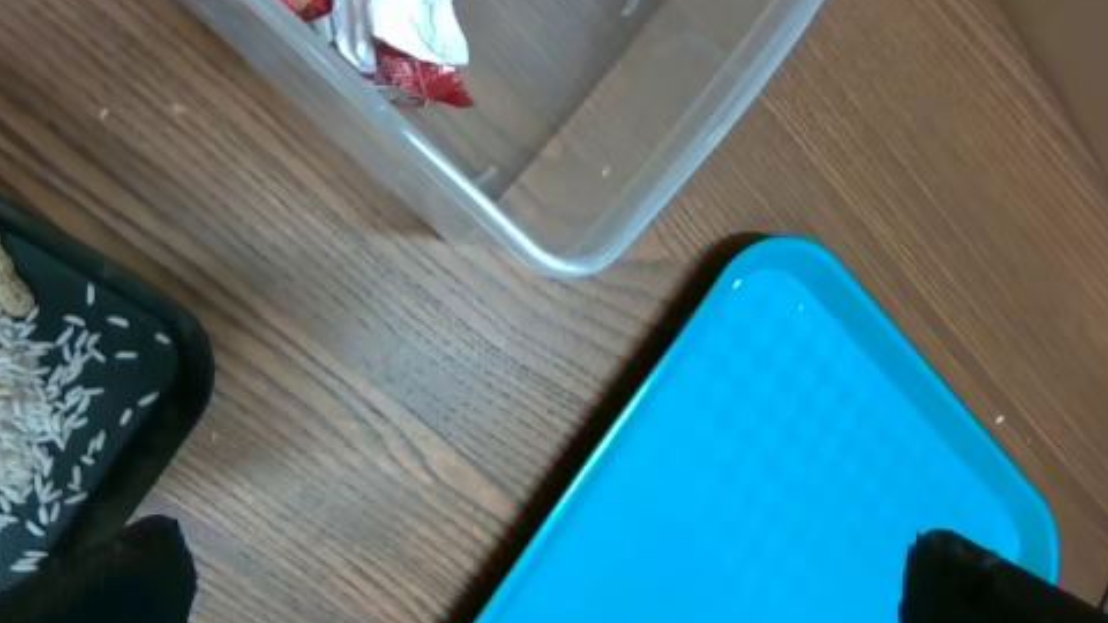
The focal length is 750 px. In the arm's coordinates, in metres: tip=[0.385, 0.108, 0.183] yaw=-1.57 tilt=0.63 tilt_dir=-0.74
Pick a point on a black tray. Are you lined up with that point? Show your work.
Black tray: at (63, 268)
Spot straight below the gripper: (312, 381)
Gap right in the image ≈ -0.075 m
Gap up in the image ≈ 0.038 m
Image right, in the arm's axes = (cos(yaw), sin(yaw)) = (cos(-1.57), sin(-1.57)) = (0.001, -1.000)
Image up, in the arm's axes = (-sin(yaw), cos(yaw)) = (1.000, 0.001)
Move = gap right * image right + gap up * image up = -0.075 * (0.001, -1.000) + 0.038 * (1.000, 0.001) = (0.038, 0.075) m
New position = tip + move = (0.385, 0.108) + (0.038, 0.075) = (0.423, 0.183) m
Distance to move = sqrt(0.038^2 + 0.075^2) = 0.084 m
Lined up (within 0.02 m)? 0.084 >= 0.02, so no
